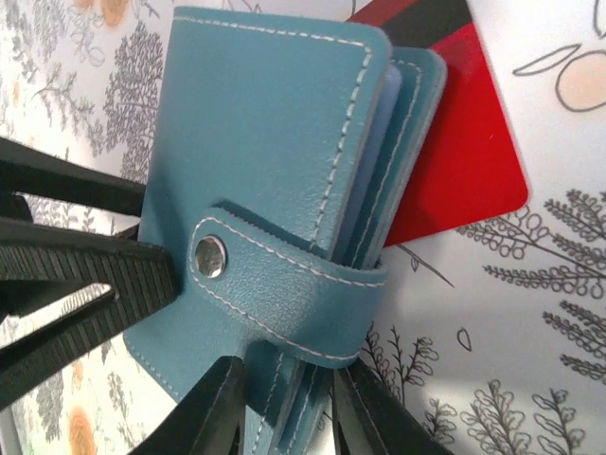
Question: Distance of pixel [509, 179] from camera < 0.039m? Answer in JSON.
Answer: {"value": false}

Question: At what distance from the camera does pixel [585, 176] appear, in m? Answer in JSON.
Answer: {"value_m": 0.067}

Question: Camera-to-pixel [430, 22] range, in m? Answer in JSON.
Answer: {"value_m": 0.083}

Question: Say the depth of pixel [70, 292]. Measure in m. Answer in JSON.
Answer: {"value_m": 0.144}

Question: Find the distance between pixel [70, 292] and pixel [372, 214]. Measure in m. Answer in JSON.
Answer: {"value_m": 0.121}

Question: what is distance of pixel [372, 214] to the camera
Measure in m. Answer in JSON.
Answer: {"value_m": 0.080}

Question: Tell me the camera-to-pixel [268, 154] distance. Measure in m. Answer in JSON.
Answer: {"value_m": 0.084}

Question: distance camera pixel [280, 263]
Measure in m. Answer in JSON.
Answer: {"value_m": 0.081}

